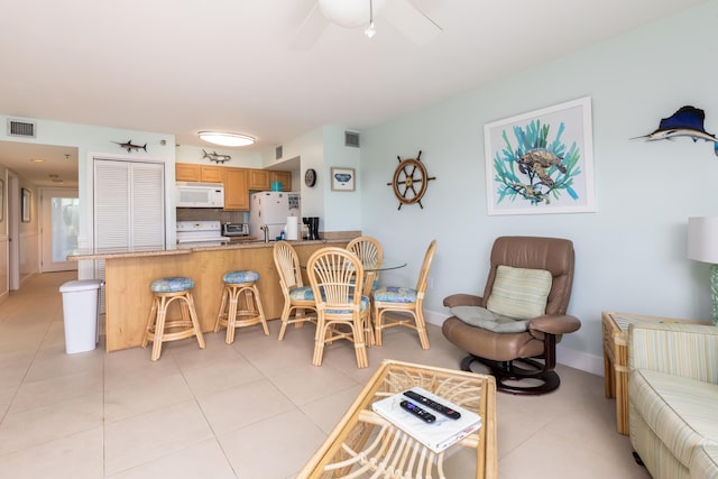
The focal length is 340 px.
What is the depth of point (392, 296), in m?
3.107
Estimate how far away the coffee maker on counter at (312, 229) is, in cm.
455.1
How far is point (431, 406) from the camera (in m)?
1.360
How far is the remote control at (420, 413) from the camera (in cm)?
131.8
